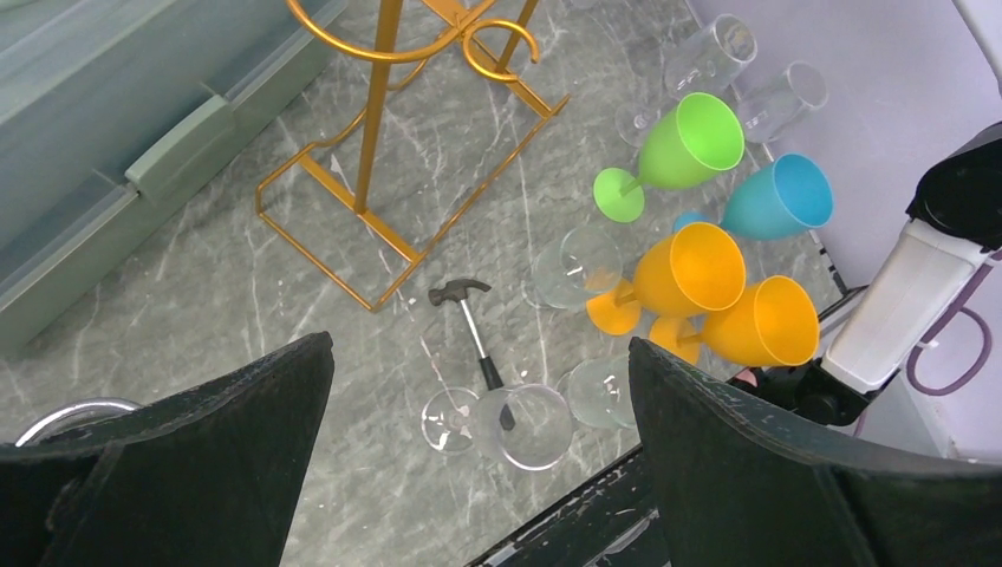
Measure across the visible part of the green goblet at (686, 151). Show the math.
True size ~ 18.3 cm
Edges: (611, 219), (732, 111)
Size in pixels = sqrt((732 - 611)**2 + (219 - 111)**2) = 162 px
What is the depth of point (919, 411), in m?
0.752
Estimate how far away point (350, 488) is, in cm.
47.0
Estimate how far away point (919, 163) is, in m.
0.656
